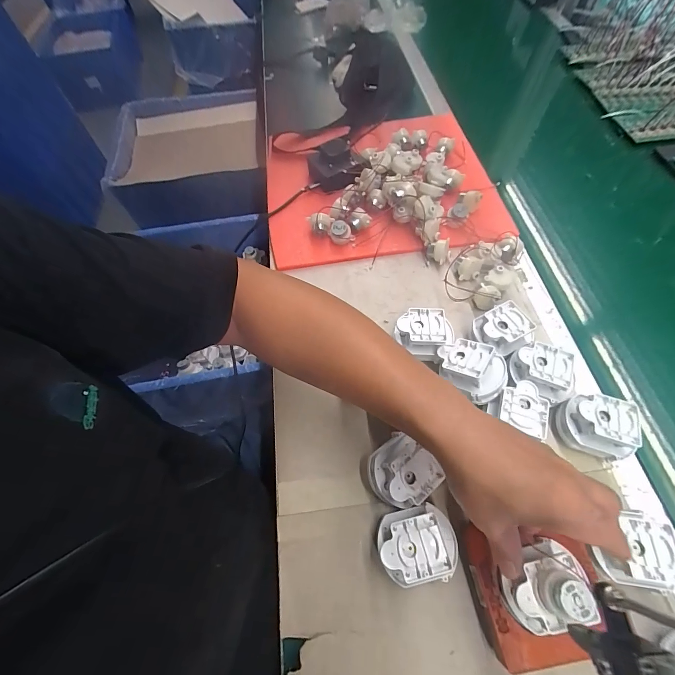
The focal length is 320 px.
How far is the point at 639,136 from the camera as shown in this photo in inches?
24.05

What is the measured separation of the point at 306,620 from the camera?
289 millimetres

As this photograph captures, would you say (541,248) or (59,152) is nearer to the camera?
(541,248)

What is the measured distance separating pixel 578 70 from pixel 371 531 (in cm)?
106.3

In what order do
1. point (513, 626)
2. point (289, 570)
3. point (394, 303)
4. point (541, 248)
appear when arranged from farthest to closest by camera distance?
point (541, 248)
point (394, 303)
point (289, 570)
point (513, 626)

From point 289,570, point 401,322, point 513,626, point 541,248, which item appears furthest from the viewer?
point 541,248

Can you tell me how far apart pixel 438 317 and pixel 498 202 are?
275mm

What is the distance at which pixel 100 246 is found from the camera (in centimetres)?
22.1

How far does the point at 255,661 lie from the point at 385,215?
1.726 feet

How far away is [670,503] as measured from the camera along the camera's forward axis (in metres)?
0.325

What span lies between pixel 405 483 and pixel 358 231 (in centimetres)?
35.4

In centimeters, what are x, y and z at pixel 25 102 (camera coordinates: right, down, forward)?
(-107.0, -80.4, 110.1)

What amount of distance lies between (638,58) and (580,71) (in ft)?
0.336

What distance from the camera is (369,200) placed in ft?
1.661

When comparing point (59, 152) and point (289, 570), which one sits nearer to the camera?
point (289, 570)

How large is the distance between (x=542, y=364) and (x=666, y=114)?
25.38 inches

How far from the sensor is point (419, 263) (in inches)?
18.88

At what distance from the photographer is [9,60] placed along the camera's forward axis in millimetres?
1054

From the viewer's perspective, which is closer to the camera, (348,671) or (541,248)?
(348,671)

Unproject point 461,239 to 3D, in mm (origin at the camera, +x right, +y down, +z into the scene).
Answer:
(189, -150, 489)

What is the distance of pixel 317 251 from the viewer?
490 mm

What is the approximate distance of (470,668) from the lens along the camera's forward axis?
273mm

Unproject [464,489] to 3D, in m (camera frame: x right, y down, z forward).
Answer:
(0.089, 0.107, 0.225)
